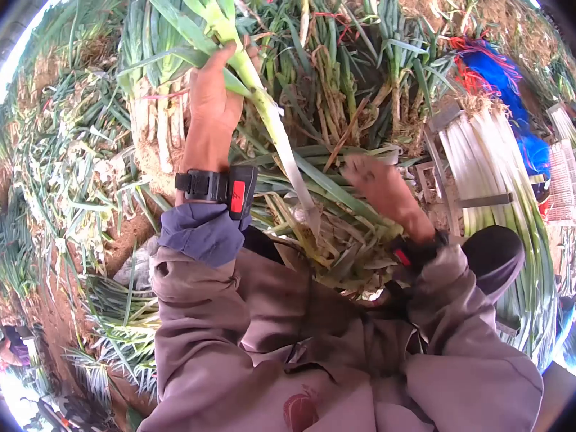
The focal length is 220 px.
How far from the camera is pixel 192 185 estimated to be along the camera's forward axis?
0.24 meters

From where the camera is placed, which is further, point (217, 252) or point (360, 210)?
point (360, 210)

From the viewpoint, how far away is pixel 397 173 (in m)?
0.32

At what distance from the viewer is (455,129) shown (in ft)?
1.56

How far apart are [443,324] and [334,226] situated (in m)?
0.37

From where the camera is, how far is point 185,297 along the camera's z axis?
0.24m

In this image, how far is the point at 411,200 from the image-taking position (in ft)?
1.02

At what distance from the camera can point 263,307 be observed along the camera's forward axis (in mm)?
346

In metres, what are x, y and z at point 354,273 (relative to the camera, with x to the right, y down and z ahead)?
(0.180, 0.157, 0.570)

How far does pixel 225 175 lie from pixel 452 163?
0.67 meters

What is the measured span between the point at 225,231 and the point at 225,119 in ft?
0.46

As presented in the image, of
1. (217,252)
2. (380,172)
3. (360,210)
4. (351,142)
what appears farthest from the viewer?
(351,142)

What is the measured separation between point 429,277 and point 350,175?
21.5 centimetres

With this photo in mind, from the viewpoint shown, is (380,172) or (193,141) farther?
(380,172)

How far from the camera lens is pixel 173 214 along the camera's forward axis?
23.8 cm

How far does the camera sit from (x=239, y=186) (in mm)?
263

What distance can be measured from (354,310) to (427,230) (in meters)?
0.18

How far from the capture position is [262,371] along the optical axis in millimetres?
221

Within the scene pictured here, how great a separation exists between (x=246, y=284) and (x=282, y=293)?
2.48 inches

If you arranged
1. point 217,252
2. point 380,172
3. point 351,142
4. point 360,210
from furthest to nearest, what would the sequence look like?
point 351,142 > point 360,210 > point 380,172 > point 217,252

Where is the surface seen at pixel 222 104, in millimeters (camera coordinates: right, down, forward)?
(-81, -138, 241)

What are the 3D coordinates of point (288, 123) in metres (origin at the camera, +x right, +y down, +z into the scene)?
(0.002, -0.322, 0.725)

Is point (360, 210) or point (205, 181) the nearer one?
point (205, 181)
